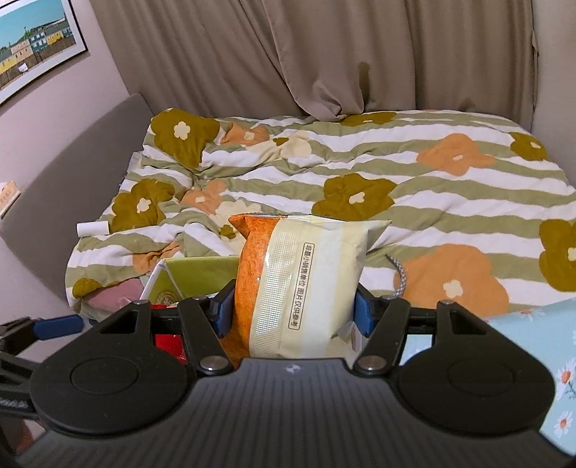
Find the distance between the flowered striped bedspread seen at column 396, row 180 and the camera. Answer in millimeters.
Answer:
767
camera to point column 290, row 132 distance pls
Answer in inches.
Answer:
42.6
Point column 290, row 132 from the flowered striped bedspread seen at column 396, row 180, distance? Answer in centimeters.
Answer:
51.6
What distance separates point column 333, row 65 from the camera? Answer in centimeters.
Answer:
102.6
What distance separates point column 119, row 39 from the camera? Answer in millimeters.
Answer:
989
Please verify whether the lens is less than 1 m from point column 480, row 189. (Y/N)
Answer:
Y.
